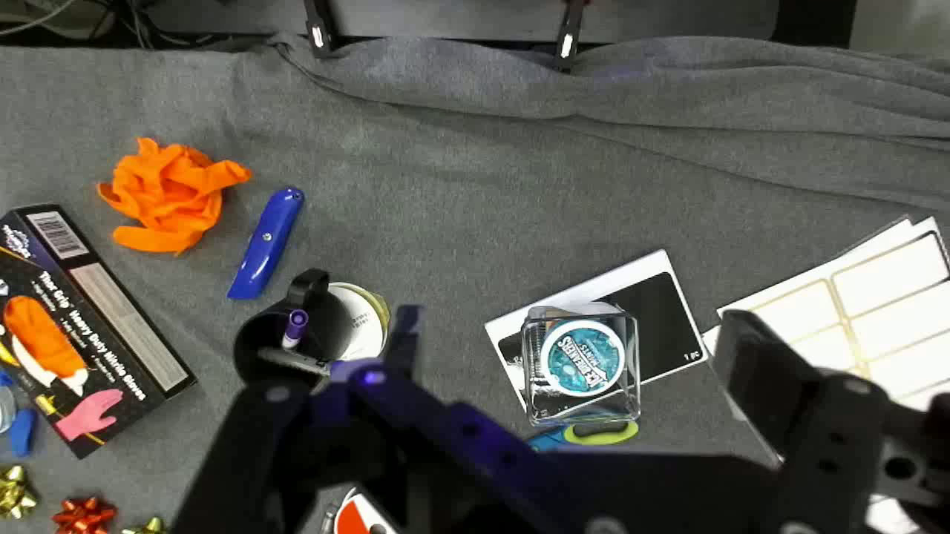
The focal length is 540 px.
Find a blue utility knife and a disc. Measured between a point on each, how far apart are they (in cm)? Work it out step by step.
Blue utility knife: at (267, 242), depth ≈ 56.6 cm
Disc: at (363, 322), depth ≈ 56.1 cm
Difference in the image plane ≈ 13.0 cm
Depth difference = 56.6 - 56.1 = 0.5 cm
Straight-line distance = sqrt(difference in the image plane^2 + depth difference^2) = sqrt(13.0^2 + 0.5^2) = 13.0 cm
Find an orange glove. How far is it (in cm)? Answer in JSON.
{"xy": [174, 197], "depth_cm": 53.3}
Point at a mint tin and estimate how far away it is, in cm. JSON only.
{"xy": [582, 359], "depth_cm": 50.1}
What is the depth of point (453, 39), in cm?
52.7
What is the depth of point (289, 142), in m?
0.556
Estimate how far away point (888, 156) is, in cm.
51.8
